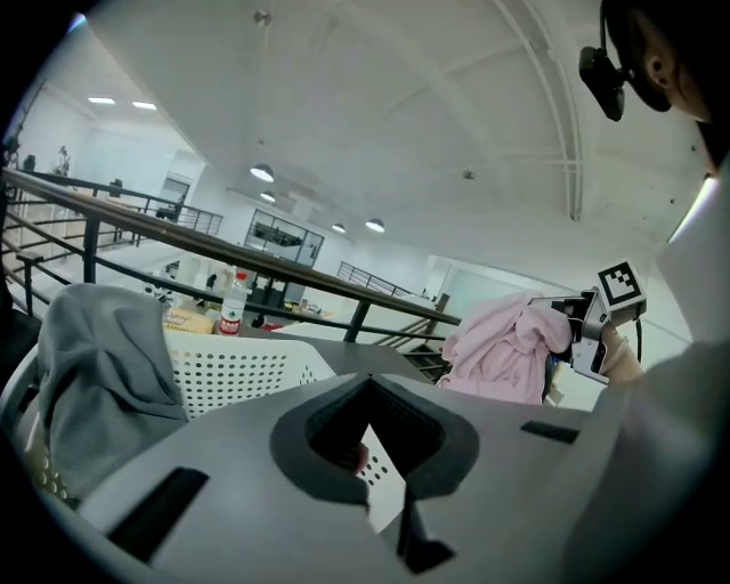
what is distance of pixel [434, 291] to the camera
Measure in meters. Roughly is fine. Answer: approx. 5.51 meters
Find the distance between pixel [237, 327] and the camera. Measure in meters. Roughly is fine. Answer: approx. 0.45 meters
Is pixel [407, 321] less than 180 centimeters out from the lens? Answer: no
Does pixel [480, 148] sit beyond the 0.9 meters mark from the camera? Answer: yes
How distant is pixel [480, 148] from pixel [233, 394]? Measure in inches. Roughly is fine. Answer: approx. 140 inches
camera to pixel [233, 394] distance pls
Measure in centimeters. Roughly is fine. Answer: approx. 21 centimeters
